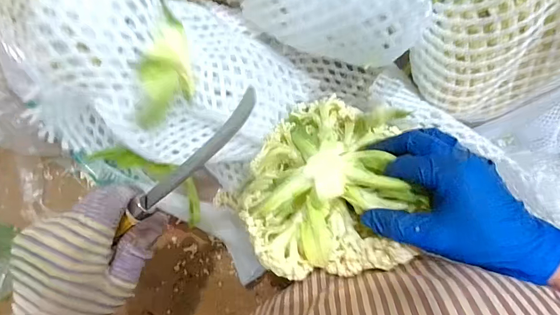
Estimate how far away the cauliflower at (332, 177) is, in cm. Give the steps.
Edges: (238, 201), (429, 201)
Actual size ≈ 17.8 cm
Size in pixels = 429 - 238 = 191 px
Focal length ≈ 350 px
Depth = focal length * actual size / size in pixels = 350 * 17.8 / 191 = 32.6 cm
